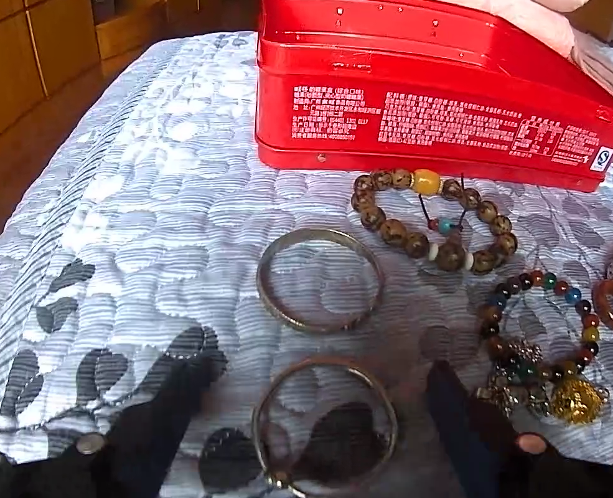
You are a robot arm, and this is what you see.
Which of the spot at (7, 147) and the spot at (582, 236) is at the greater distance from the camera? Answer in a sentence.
In this photo, of the spot at (7, 147) and the spot at (582, 236), the more distant one is the spot at (7, 147).
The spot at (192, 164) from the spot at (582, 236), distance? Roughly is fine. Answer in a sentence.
The distance separating the spot at (192, 164) and the spot at (582, 236) is roughly 23 cm.
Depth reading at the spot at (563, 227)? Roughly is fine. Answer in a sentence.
Looking through the camera, the spot at (563, 227) is about 19 cm away.
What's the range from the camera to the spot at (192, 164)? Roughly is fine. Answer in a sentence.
The camera is separated from the spot at (192, 164) by 20 cm.
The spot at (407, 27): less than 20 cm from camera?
No
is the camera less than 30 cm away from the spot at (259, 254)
Yes
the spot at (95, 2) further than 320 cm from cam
No
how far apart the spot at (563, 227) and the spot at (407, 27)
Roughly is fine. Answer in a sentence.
The distance of the spot at (563, 227) from the spot at (407, 27) is about 27 cm.
